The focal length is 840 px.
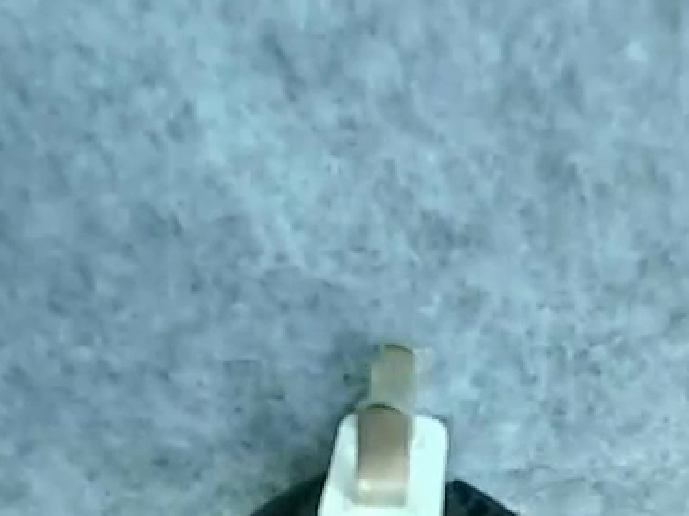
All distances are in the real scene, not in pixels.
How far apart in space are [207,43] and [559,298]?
54mm

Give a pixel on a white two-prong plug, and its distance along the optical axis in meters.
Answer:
(380, 481), 0.099 meters

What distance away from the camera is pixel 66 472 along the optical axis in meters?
0.12

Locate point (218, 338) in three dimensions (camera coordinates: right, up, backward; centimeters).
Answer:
(-1.7, -1.1, -11.5)

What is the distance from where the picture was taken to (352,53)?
0.10 meters

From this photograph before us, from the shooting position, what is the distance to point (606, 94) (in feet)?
0.33

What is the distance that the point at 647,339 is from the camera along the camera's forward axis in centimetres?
11.1

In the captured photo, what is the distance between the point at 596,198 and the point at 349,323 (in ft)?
0.12

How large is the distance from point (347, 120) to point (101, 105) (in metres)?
0.03

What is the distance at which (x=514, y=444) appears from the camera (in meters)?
0.12

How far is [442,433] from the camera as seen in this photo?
0.371 ft

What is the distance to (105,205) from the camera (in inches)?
4.37

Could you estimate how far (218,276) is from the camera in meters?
0.11

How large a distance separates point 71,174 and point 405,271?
0.140ft

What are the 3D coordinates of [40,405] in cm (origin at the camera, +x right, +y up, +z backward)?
(-4.1, -2.0, -12.0)
